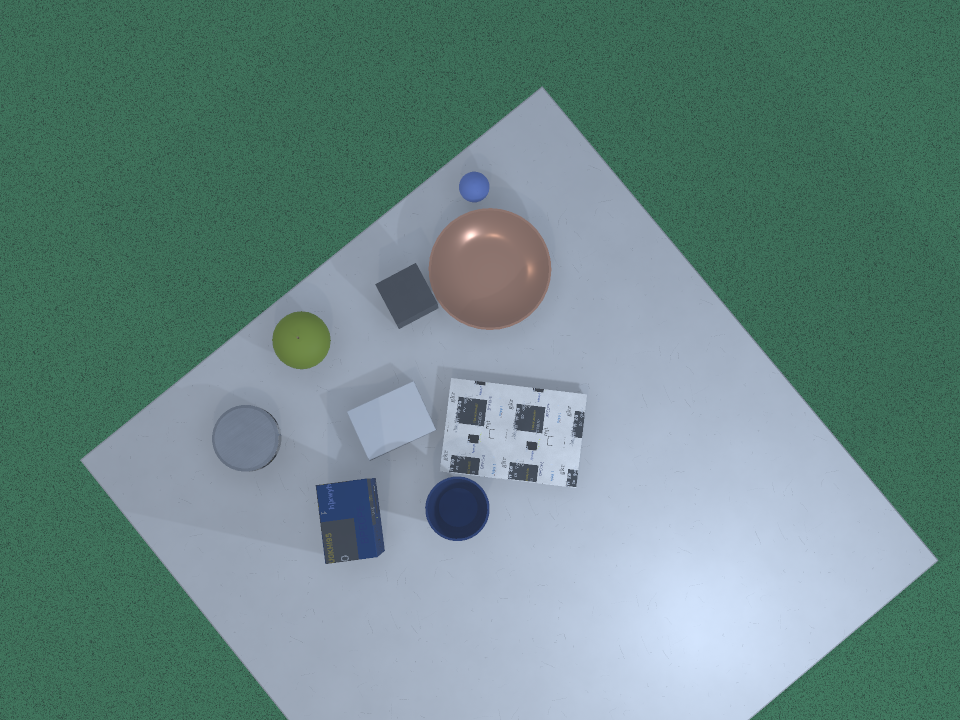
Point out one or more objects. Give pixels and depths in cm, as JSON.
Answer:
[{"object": "block", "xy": [407, 295], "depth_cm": 195.2}, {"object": "box", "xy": [350, 520], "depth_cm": 183.4}]

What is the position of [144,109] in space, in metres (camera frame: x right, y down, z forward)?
(-0.576, -0.430, 2.651)

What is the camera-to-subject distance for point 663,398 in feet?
6.57

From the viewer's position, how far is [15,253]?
8.633 ft

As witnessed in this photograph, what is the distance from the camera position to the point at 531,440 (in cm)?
198.1

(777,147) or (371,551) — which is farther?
(777,147)

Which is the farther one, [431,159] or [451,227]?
[431,159]

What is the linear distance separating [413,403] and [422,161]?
779 millimetres

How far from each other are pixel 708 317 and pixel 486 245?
0.30 meters

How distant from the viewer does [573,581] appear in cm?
198.4

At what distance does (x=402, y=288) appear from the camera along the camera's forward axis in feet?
6.41

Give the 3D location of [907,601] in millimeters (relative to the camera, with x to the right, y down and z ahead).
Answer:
(718, 405, 2592)

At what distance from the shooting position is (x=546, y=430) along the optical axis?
1.98 metres

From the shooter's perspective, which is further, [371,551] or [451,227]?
[451,227]

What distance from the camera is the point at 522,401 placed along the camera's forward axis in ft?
6.51

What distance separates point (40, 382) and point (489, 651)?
3.427 ft

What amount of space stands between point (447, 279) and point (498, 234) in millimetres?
89

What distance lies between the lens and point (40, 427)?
8.561ft
